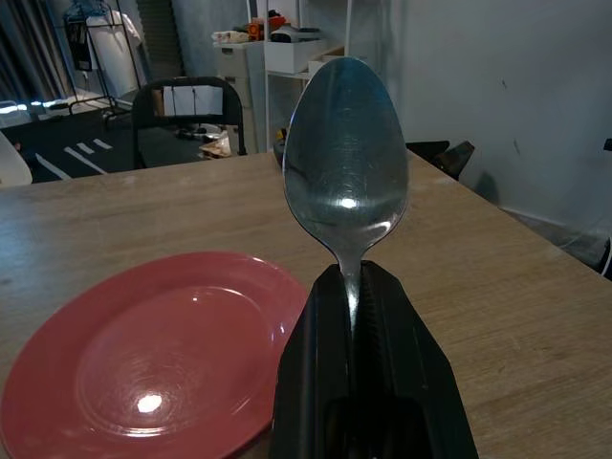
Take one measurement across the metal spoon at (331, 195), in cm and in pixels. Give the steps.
Actual span: about 3.8 cm
Endpoints: (286, 197), (406, 192)
Apparent span = sqrt((406 - 286)^2 + (197 - 192)^2) = 120 px
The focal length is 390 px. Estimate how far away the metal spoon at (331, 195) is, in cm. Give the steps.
Distance from the camera = focal length * actual span / apparent span = 390 * 3.8 / 120 = 12.3 cm
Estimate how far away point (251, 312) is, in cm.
31.9
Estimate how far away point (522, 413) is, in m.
0.237
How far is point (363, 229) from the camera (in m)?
0.116
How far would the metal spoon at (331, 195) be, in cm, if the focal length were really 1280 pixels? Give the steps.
Distance from the camera = focal length * actual span / apparent span = 1280 * 3.8 / 120 = 40.5 cm
